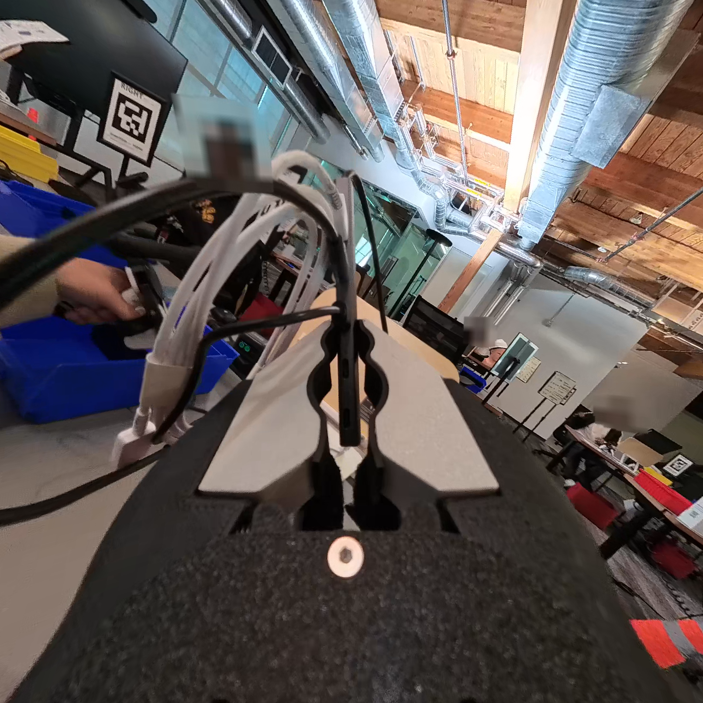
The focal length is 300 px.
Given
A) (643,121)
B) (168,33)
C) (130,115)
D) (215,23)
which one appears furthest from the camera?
(215,23)

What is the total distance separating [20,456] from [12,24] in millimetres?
2470

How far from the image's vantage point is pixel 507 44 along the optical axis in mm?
2507

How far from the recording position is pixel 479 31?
2598mm

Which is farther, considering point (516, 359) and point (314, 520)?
point (516, 359)

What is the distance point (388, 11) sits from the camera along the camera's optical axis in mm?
2931

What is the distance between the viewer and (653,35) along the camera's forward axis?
1414mm

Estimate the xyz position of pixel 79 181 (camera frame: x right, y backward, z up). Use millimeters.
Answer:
(-1845, -2012, 1147)

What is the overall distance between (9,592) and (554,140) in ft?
10.842

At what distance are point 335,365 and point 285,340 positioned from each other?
1.266 feet

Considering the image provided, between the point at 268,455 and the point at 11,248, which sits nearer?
the point at 268,455

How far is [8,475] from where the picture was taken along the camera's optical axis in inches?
12.26

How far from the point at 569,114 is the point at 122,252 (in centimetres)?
279.9

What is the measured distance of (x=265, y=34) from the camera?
13.056 feet

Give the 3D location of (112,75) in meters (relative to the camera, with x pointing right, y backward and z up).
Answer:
(-1.081, -1.342, 1.237)

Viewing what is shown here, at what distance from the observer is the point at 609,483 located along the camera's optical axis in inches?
196.22

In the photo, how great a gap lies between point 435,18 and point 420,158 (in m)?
2.131

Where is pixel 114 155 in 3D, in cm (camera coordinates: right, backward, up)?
(-314.6, -393.5, 258.3)

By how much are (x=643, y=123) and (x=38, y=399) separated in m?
4.456

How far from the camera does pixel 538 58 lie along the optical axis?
2122mm

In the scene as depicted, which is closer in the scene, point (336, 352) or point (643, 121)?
point (336, 352)

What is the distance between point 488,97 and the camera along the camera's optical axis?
11.747 feet

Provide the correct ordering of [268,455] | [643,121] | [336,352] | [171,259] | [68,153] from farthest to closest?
[643,121] > [68,153] > [171,259] > [336,352] > [268,455]
